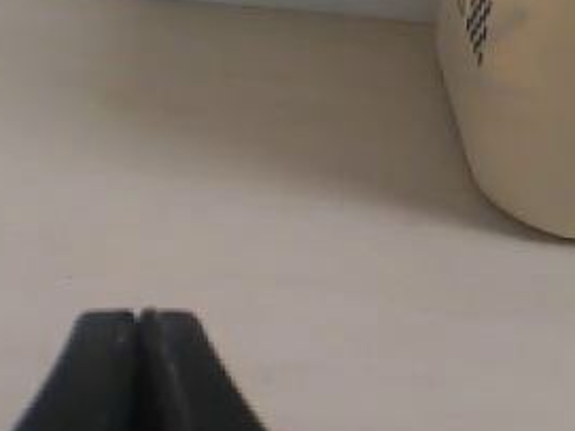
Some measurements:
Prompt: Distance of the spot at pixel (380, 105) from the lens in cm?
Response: 59.2 centimeters

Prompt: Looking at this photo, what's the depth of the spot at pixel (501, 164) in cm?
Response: 50.0 centimeters

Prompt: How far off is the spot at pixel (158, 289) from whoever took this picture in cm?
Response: 43.4 centimeters

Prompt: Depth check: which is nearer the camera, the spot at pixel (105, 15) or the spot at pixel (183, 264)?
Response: the spot at pixel (183, 264)

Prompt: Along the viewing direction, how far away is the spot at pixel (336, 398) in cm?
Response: 39.6 centimeters

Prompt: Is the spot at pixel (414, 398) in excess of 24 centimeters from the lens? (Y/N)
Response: Y

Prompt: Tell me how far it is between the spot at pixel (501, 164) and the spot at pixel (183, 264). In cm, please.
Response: 15.7 centimeters

